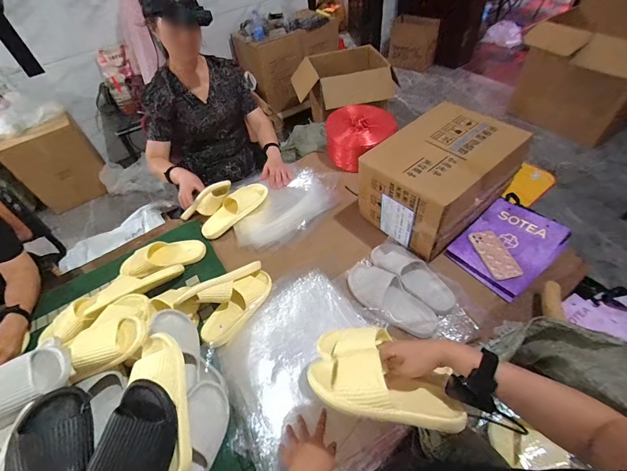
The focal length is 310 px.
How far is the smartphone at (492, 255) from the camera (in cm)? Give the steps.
Opposite edges: (476, 232), (511, 278)
Physical span across the view ≈ 16.8 cm
Span in pixels = √((511 - 476)² + (278 - 232)²) = 58 px
Distance = focal length × physical span / span in pixels = 310 × 16.8 / 58 = 89.8 cm
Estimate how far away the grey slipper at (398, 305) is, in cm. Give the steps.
Opposite edges: (348, 270), (436, 328)
Physical span across the view ≈ 27.8 cm
Span in pixels = √((436 - 348)² + (328 - 270)²) = 105 px
Distance = focal length × physical span / span in pixels = 310 × 27.8 / 105 = 82.1 cm
